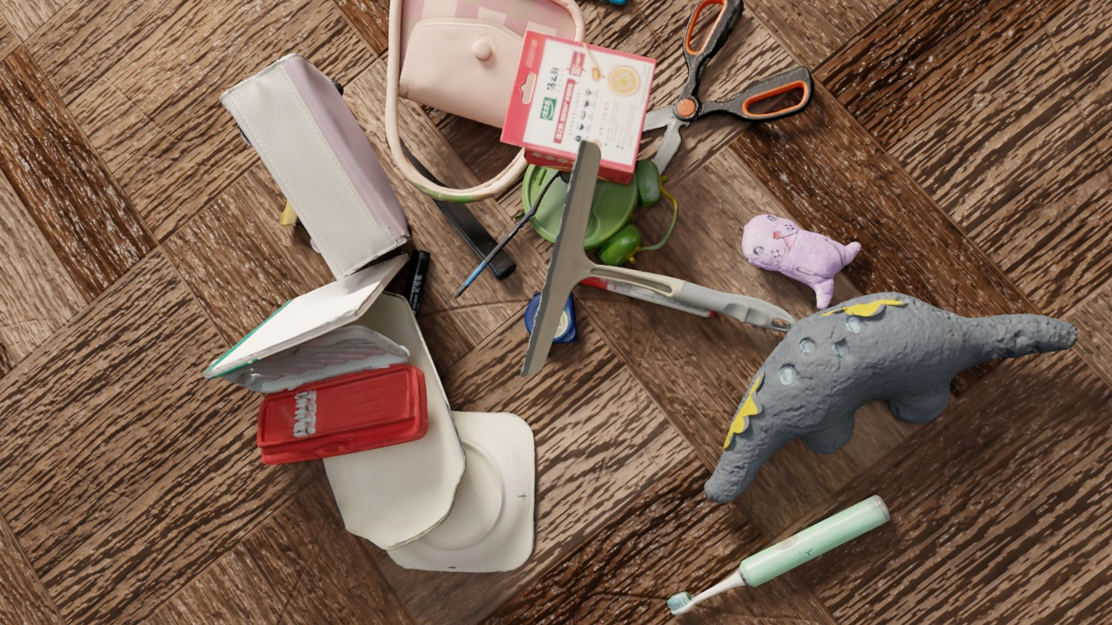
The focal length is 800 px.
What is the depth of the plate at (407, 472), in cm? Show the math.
Edge pixels: (358, 320), (428, 532)
True size parallel to the image plane ≈ 22.5 cm
Size in pixels = √((428 - 358)² + (532 - 320)²) = 223 px
Distance from the camera = focal length × true size / size in pixels = 800 × 22.5 / 223 = 80.7 cm
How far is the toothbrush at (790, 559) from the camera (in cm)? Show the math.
Edge pixels: (671, 611), (887, 506)
True size parallel to the image plane ≈ 22.7 cm
Size in pixels = √((887 - 671)² + (611 - 506)²) = 240 px
Distance from the camera = focal length × true size / size in pixels = 800 × 22.7 / 240 = 75.7 cm
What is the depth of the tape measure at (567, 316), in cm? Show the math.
Edge pixels: (523, 317), (575, 317)
True size parallel to the image plane ≈ 5.4 cm
Size in pixels = 575 - 523 = 52 px
Distance from the camera = focal length × true size / size in pixels = 800 × 5.4 / 52 = 83.1 cm
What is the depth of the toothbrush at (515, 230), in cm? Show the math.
Edge pixels: (570, 173), (453, 296)
True size parallel to the image plane ≈ 16.7 cm
Size in pixels = √((570 - 453)² + (296 - 173)²) = 170 px
Distance from the camera = focal length × true size / size in pixels = 800 × 16.7 / 170 = 78.6 cm
